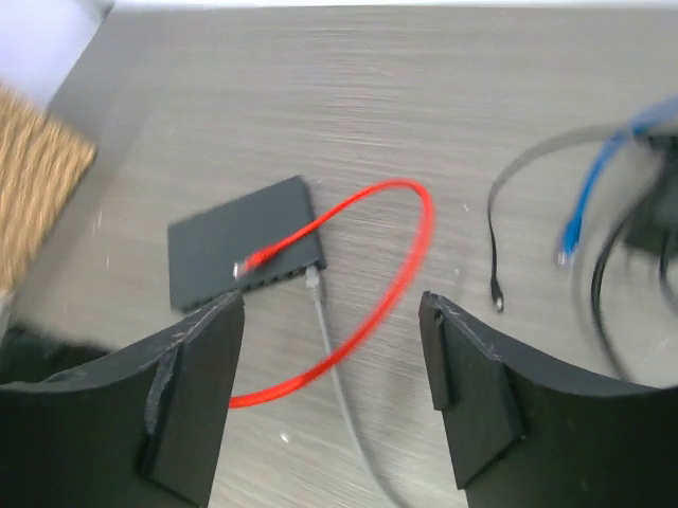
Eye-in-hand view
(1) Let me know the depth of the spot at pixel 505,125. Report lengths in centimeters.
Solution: 40.7 cm
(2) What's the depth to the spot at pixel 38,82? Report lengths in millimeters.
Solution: 657 mm
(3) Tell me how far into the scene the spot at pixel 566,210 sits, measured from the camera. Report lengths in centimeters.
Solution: 35.9 cm
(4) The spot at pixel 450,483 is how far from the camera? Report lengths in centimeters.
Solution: 30.6 cm
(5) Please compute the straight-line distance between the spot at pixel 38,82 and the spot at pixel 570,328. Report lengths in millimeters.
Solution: 814 mm
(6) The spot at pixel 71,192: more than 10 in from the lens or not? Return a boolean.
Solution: true
